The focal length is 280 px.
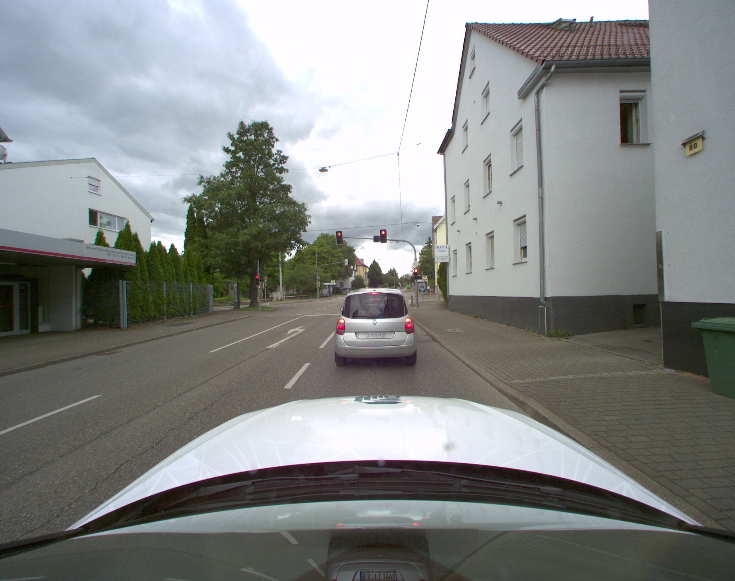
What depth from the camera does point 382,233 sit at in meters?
21.8

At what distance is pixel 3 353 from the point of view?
7.98m

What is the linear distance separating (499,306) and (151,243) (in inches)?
675

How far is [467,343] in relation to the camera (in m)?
7.38

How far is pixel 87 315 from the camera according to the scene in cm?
1346

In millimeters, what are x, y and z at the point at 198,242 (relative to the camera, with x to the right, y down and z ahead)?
(-15008, -4246, 25408)

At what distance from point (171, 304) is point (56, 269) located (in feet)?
15.0

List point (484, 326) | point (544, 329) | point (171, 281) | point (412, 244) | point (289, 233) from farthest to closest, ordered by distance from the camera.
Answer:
point (289, 233) → point (412, 244) → point (171, 281) → point (484, 326) → point (544, 329)

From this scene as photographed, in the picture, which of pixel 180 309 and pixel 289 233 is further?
pixel 289 233

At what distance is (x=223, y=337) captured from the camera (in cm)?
1056

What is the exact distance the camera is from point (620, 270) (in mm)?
7407

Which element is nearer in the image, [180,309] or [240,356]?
[240,356]

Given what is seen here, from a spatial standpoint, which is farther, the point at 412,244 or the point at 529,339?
the point at 412,244

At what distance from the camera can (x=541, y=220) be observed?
7.56m

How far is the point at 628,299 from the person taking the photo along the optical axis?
7340 mm

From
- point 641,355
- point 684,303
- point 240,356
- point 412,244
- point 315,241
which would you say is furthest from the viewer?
point 315,241

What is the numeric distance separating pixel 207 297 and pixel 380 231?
13355mm

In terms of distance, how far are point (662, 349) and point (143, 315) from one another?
59.8 ft

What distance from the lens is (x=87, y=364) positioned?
7.16 m

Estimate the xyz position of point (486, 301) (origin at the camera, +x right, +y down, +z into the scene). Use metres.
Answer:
(4.92, 0.46, 11.53)

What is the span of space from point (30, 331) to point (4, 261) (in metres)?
3.20

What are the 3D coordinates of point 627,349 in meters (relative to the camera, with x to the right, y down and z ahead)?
(5.25, 1.18, 5.59)

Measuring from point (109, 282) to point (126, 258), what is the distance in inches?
74.8
